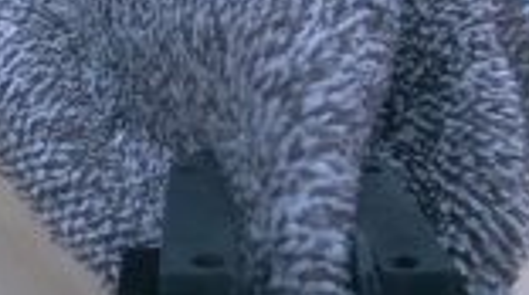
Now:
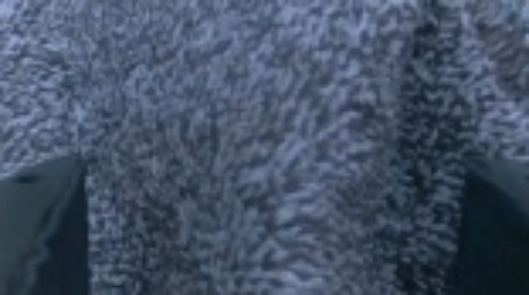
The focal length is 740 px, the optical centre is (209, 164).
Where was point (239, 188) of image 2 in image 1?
moved
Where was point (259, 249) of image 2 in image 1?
moved
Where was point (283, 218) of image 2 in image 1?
moved
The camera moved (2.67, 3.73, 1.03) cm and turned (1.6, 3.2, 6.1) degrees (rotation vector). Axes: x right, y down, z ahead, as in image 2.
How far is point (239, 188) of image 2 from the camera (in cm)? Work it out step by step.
Match in image 1: it moved, so can't triangulate
Estimated depth ≈ 9.0 cm
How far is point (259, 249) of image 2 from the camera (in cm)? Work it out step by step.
Match in image 1: it moved, so can't triangulate
Estimated depth ≈ 8.4 cm
